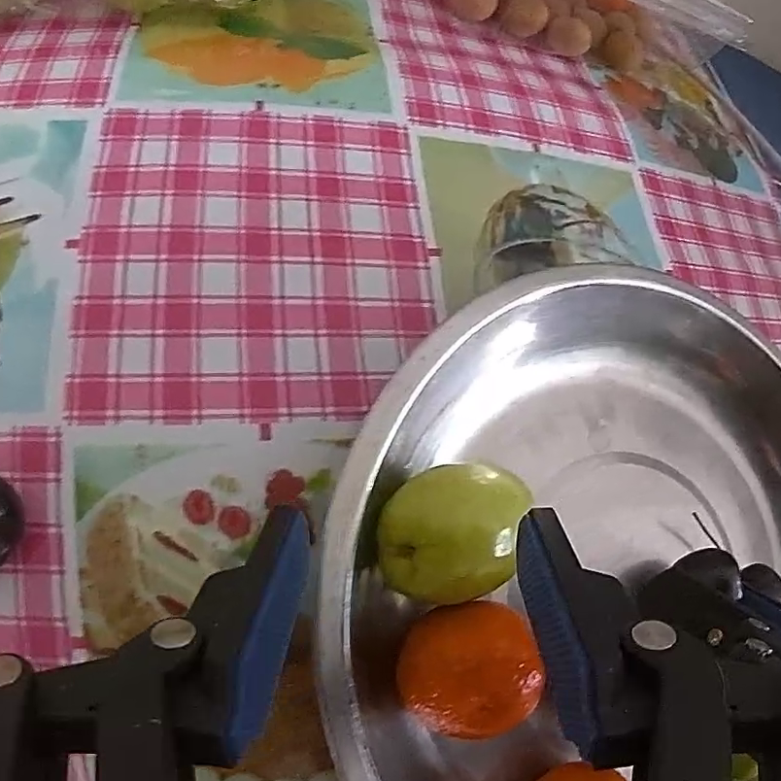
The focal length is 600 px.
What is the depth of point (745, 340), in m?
0.212
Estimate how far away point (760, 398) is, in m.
0.219
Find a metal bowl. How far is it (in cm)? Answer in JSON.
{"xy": [642, 414], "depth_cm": 21.6}
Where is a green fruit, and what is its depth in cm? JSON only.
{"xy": [448, 527], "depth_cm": 14.0}
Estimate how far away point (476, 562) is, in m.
0.140
